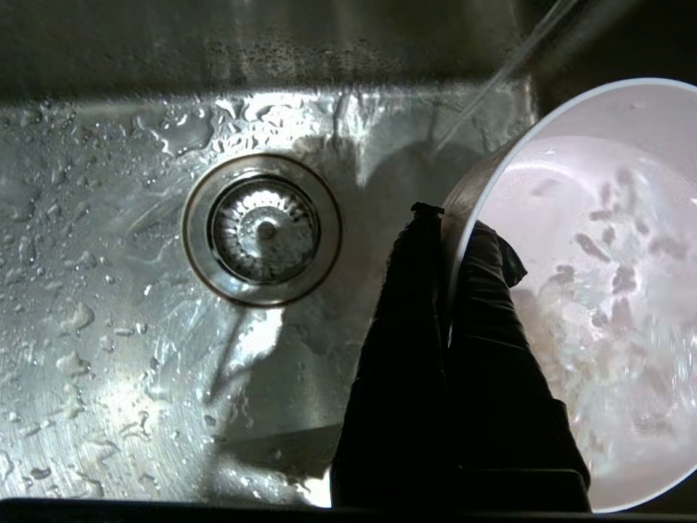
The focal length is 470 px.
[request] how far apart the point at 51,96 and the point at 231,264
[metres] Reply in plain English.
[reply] In the real scene, the point at 51,96 and the point at 231,264 are separated by 0.172 m, point to point.
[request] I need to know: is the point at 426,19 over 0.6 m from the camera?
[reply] no
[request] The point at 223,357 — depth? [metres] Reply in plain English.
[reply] The z-distance from the camera to the point at 223,357 is 0.372 m.
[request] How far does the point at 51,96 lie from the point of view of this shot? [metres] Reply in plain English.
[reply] The distance from the camera to the point at 51,96 is 0.362 m.
